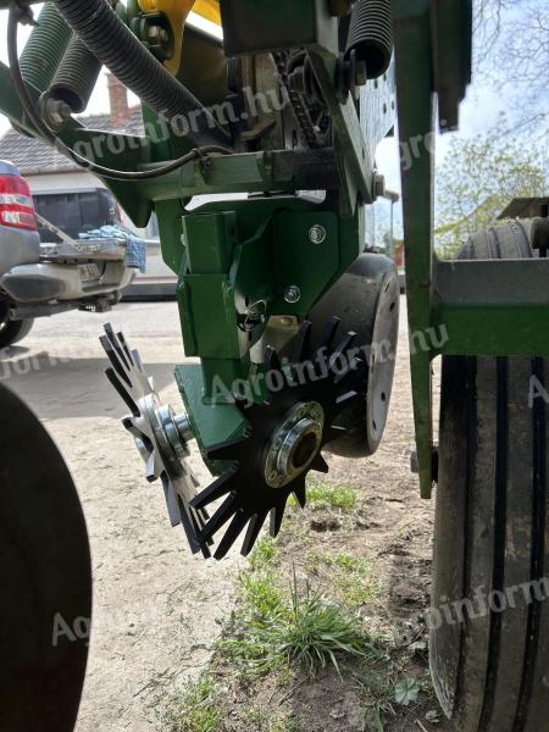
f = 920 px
[INFO] farther from camera (the star wheel near 282,436 vs the black press wheel near 376,339): black press wheel
[INFO] front-most of the metal chain near 298,104, the patch of grass near 290,628: metal chain
[INFO] length estimate for the black press wheel near 376,339 (meters): 0.34
[INFO] the star wheel near 282,436 major axis length (meters): 0.35
